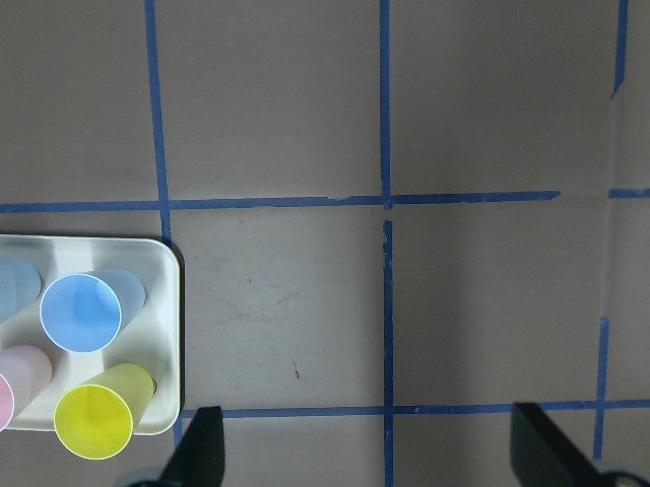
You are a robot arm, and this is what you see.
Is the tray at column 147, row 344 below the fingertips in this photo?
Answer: no
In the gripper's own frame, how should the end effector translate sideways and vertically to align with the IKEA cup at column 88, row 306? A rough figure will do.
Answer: 27 centimeters left / 5 centimeters down
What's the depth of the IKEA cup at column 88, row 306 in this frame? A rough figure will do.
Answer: ~50 centimeters
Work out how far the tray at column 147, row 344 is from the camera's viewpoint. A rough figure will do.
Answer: ~53 centimeters
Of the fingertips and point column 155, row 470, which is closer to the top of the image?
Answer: the fingertips
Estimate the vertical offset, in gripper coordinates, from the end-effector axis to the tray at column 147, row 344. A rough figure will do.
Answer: 9 centimeters down
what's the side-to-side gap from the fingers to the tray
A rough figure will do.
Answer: 22 centimeters left
